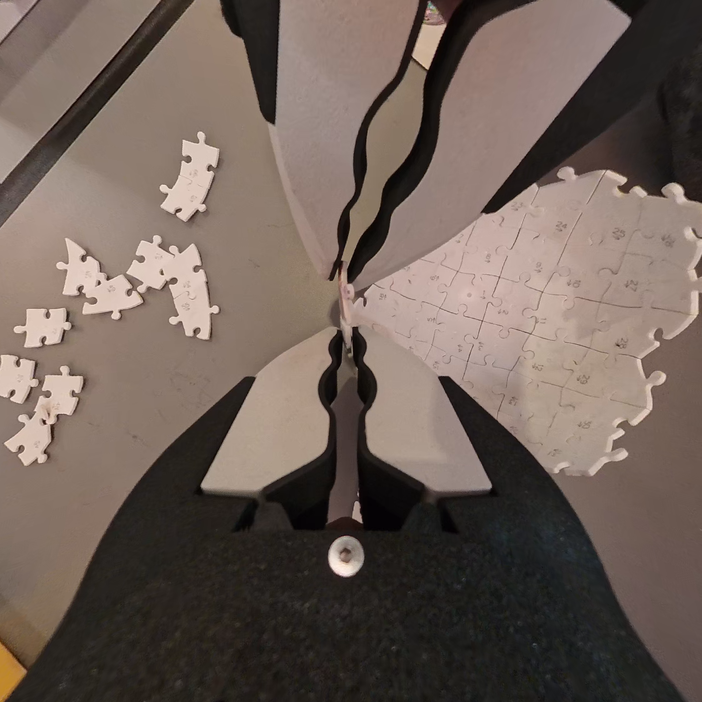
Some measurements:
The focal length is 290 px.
From the lens, the spot at pixel column 228, row 321 is about 8 in away.
The image puts the spot at pixel column 698, row 242 at a depth of 4 in.
Checking the spot at pixel column 188, row 385 against the spot at pixel column 599, row 255, the one with less depth is the spot at pixel column 599, row 255.
The z-distance from the camera to the spot at pixel column 357, row 203 is 8 in.
From the viewpoint of this photo, the spot at pixel column 34, row 180 is 9 in away.
The camera is separated from the spot at pixel column 37, row 396 by 8 in.
